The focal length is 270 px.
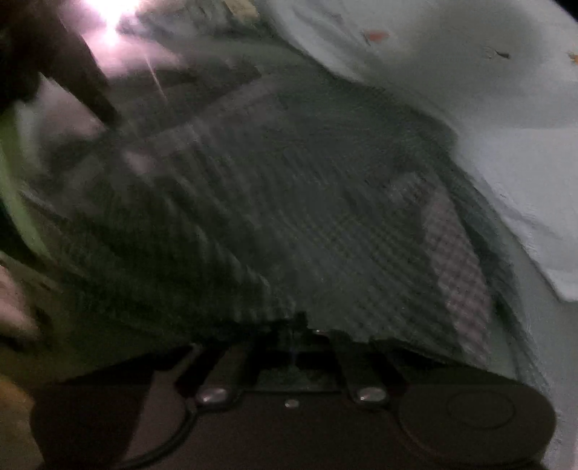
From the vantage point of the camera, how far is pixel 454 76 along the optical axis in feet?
1.264

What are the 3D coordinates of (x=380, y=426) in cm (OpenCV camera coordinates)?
(1.8, 3.7, 4.5)

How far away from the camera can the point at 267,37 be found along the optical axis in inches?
25.84

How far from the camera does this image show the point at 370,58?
494 mm

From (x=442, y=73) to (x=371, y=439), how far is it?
1.995 feet

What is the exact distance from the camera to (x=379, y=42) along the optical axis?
0.454 m

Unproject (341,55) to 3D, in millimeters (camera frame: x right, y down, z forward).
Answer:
(118, -494, 543)

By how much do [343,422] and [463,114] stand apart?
0.585m

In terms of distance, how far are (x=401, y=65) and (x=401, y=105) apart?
97 millimetres

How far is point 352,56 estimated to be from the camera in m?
0.523

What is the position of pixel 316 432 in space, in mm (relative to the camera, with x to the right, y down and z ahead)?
(4, 37, 45)

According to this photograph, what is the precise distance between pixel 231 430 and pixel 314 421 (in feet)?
0.057

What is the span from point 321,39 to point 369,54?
0.517ft

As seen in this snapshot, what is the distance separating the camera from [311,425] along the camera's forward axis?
0.047 metres

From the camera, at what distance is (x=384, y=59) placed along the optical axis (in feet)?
1.549

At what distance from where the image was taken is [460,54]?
0.348m

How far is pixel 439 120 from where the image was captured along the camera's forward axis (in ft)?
1.513

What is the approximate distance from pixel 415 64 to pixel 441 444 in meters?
0.630
